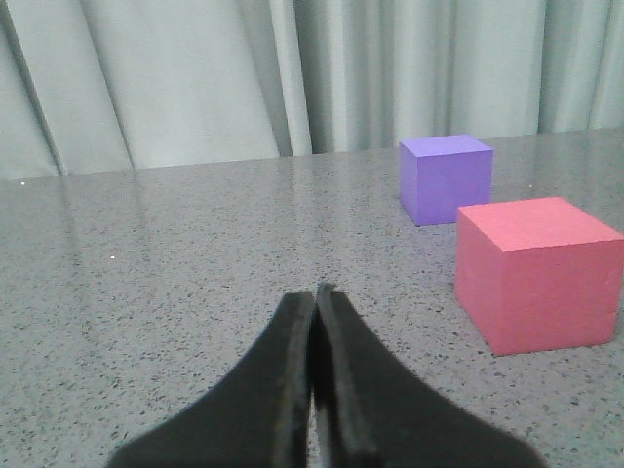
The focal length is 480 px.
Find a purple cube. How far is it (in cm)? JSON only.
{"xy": [445, 170], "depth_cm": 37.9}
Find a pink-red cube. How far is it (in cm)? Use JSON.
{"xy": [540, 265], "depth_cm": 22.3}
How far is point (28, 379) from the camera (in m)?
0.25
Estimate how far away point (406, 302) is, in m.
0.29
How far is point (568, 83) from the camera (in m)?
0.64
